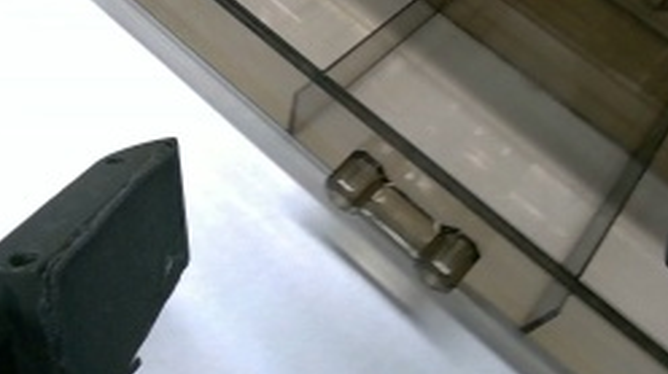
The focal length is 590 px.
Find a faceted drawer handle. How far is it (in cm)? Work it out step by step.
Position in the image: (443, 251)
Edges: (341, 167), (464, 275)
Apparent size = √((464 − 341)² + (275 − 167)²) = 164 px
Actual size ≈ 3.3 cm
Depth = focal length × actual size ÷ apparent size = 590 × 3.3 ÷ 164 = 11.9 cm
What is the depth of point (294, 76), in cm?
12.5
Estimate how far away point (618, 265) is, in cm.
14.5
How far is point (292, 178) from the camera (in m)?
0.139
